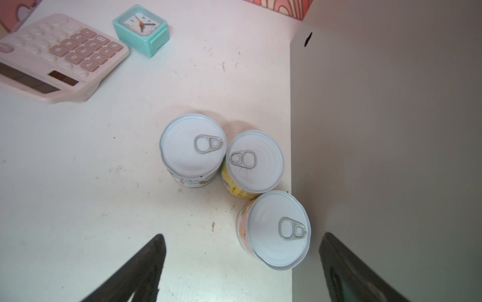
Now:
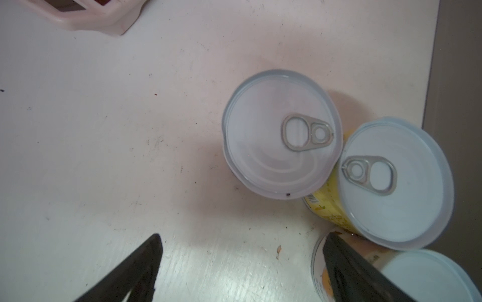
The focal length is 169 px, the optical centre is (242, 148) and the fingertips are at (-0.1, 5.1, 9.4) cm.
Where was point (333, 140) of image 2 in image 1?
[223, 145]
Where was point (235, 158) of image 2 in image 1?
[170, 163]
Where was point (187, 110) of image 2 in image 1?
[139, 145]
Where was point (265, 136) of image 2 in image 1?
[185, 149]
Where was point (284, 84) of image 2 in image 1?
[194, 120]
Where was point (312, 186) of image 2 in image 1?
[214, 170]
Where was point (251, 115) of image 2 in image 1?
[176, 139]
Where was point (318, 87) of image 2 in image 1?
[217, 119]
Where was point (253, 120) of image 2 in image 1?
[177, 141]
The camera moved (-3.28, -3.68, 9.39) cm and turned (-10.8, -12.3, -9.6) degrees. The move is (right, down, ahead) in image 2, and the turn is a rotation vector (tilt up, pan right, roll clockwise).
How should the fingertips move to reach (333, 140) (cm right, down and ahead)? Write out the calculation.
Match in image 1: (223, 145)
Lens distortion: small
With the camera's turn undone = (223, 145) rotated by (10.8, 12.3, 9.6) degrees = (263, 113)
Parallax in x = 263 - 333 = -70 px
Pixels from centre = 263 - 242 = 21 px
Depth = (focal length * move right - pixels from centre * move ahead) / parallax = (169 * (-3.28) - 21 * 9.39) / (-70) = (-554.32 - 197.19) / (-70) = -751.51 / (-70) = 10.7 cm
Right of the camera = (x - centre x) * depth / focal length = (333 - 242) * 10.7 / 169 = 5.8 cm
Down from the camera = (y - centre y) * depth / focal length = (140 - 148) * 10.7 / 169 = -0.5 cm
Offset = (right, down, depth) - fingertips = (5.8, -0.5, 10.7) - (-0.1, 5.1, 9.4) = (5.9, -5.6, 1.3) cm
Between the fingers? no
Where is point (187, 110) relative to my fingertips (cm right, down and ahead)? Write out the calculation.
Match in image 1: (139, 145)
Lens distortion: small
With the camera's turn undone = (139, 145) rotated by (10.8, 12.3, 9.6) degrees = (186, 101)
Parallax in y = 101 - 110 = -9 px, too small to triangulate
Depth by eye: about 16.3 cm
Right of the camera: about -5.4 cm
Down from the camera: about -3.4 cm
Offset = (right, down, depth) - fingertips = (-5.4, -3.4, 16.3) - (-0.1, 5.1, 9.4) = (-5.3, -8.5, 6.9) cm
Between the fingers? no
